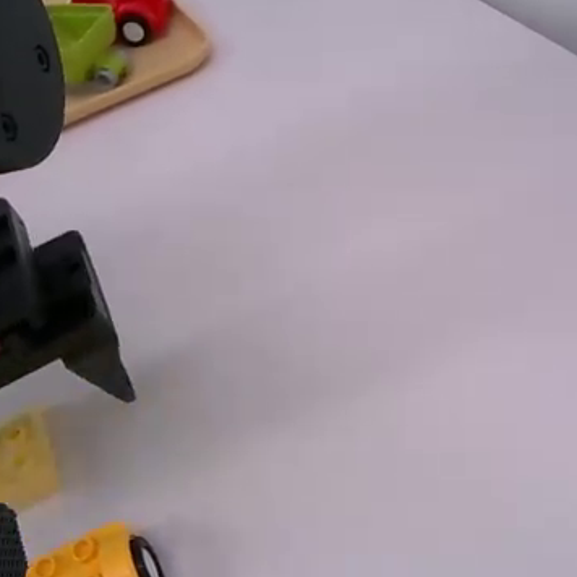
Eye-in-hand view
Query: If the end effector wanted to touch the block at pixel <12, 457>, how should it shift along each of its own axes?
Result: 0.144 m to the left, then 0.119 m down, then 0.160 m forward
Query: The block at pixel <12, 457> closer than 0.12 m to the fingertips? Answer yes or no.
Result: no
